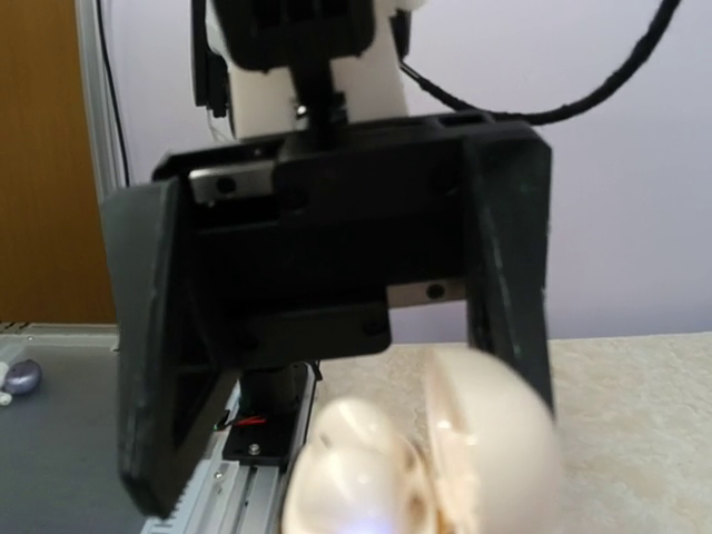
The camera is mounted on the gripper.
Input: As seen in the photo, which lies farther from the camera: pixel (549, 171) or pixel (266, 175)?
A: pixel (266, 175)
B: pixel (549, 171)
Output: A: pixel (266, 175)
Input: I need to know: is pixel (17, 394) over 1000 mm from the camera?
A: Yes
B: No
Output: B: No
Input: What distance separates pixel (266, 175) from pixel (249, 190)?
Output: 7 mm.
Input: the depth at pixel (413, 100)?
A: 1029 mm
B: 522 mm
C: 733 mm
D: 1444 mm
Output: C: 733 mm
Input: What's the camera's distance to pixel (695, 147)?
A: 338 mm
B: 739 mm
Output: B: 739 mm
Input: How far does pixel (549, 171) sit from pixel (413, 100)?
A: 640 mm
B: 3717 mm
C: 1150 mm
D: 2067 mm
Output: A: 640 mm
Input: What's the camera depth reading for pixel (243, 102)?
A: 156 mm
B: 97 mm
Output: A: 156 mm
